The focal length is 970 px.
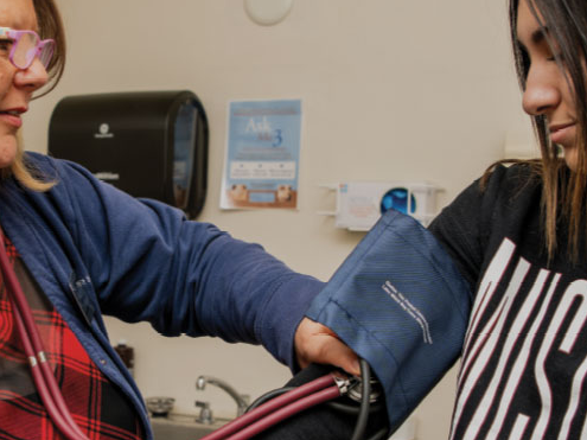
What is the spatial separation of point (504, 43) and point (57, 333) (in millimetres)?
1377

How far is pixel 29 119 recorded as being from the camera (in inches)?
104

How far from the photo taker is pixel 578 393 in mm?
861

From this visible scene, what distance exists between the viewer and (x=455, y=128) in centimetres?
216

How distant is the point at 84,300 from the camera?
111cm

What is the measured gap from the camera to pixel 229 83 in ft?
7.86

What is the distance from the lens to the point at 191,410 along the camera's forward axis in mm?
2427

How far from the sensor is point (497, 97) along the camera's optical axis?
2.12 metres

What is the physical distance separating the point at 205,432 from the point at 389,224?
1347 millimetres

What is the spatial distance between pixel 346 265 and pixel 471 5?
1245 millimetres

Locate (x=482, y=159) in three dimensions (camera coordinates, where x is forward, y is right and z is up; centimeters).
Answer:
(214, 40, 13)

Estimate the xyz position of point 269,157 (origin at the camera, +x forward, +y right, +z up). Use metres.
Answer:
(2.34, -0.06, 0.15)

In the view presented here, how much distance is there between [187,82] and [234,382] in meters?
0.76

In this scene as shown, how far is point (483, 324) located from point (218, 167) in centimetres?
149

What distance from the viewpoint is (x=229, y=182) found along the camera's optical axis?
94.3 inches

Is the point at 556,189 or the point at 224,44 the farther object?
the point at 224,44

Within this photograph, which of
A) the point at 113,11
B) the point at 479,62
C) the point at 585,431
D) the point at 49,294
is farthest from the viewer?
the point at 113,11

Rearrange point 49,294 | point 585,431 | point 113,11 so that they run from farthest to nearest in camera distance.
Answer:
point 113,11 → point 49,294 → point 585,431

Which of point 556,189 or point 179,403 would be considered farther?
point 179,403

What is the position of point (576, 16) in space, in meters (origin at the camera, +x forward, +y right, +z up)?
(0.84, 0.23, 0.17)

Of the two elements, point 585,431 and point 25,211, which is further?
point 25,211

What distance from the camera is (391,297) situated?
1.01 metres

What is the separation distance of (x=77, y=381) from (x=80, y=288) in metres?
0.12
